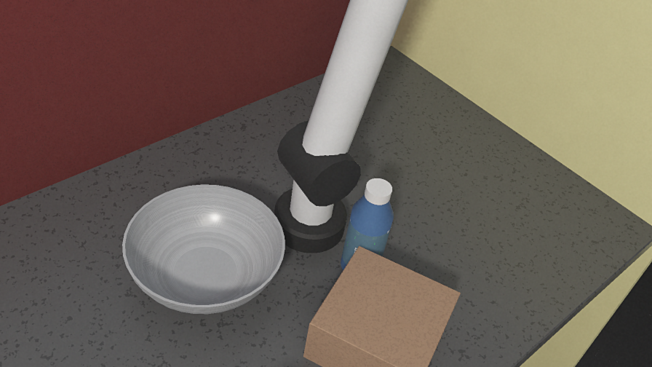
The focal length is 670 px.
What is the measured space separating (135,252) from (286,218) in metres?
0.19

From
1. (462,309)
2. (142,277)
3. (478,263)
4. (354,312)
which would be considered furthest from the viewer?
(478,263)

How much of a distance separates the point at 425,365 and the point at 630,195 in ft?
1.59

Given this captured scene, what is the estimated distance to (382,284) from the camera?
2.467 ft

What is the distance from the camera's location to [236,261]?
82.9 centimetres

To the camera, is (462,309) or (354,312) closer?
(354,312)

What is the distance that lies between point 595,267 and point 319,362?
16.26 inches

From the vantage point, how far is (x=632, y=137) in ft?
3.09

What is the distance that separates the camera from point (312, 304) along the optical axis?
80.2 cm

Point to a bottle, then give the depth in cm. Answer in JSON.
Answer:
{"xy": [370, 221], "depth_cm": 76.8}

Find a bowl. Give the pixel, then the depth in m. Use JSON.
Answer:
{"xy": [203, 248], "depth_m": 0.837}

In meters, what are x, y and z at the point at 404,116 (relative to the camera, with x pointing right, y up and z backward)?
(0.129, 0.110, -1.089)

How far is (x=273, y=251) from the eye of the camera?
80.9 cm

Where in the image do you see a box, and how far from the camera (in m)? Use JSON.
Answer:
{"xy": [379, 316], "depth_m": 0.720}

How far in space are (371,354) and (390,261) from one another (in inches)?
4.99

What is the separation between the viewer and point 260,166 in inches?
37.89

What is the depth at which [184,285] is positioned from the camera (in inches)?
31.26

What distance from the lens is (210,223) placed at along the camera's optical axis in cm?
85.1

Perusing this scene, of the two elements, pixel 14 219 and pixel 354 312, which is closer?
pixel 354 312

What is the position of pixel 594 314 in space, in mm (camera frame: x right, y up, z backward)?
(452, -220, -1124)
